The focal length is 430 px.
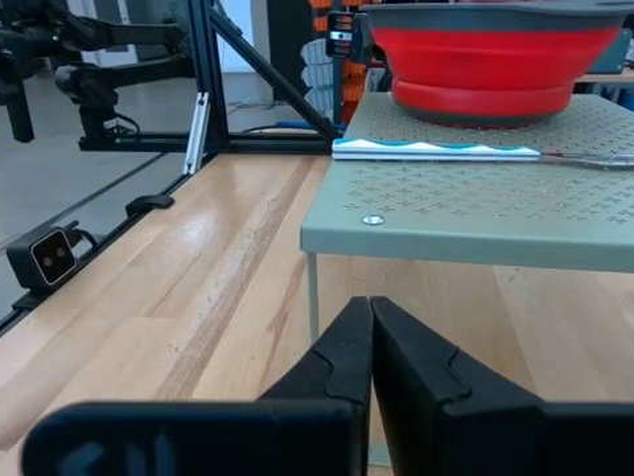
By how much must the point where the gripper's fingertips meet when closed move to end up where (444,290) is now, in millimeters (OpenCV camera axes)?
(106, 29, 283)

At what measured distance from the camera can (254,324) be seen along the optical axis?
0.35 m

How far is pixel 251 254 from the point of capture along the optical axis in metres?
0.46

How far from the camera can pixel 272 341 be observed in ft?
1.09

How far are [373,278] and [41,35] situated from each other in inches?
28.89

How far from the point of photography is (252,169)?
699mm

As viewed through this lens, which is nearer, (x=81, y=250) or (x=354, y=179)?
(x=354, y=179)

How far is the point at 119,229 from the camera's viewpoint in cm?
52.5

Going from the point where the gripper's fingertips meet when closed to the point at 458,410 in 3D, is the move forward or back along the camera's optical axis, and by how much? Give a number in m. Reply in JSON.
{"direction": "back", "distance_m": 0.055}

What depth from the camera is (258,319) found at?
0.36 meters

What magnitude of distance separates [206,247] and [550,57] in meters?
0.36

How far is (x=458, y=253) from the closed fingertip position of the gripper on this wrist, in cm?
6.9

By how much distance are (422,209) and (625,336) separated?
26.3 centimetres

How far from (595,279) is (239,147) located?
0.60 meters

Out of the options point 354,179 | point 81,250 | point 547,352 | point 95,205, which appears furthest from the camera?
point 95,205

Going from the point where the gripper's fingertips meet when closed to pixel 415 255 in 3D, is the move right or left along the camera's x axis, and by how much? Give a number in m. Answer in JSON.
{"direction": "right", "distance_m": 0.026}

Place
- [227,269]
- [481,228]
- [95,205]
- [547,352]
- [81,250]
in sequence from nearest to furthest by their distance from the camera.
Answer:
[481,228] < [547,352] < [227,269] < [81,250] < [95,205]

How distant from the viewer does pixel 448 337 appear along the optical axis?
33.5cm

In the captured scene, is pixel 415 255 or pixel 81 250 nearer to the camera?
pixel 415 255

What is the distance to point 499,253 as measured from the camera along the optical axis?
0.522ft

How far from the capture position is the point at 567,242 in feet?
0.50

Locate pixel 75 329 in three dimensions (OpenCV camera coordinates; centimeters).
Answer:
(-19.9, 7.6, 35.3)

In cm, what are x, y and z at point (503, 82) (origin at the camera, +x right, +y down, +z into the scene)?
(12.1, -10.1, 27.3)

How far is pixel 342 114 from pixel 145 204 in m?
2.42

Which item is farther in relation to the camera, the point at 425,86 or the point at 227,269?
the point at 227,269

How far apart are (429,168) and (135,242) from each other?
37.7cm

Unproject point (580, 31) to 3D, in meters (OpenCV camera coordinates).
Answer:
(0.151, -0.119, 0.239)
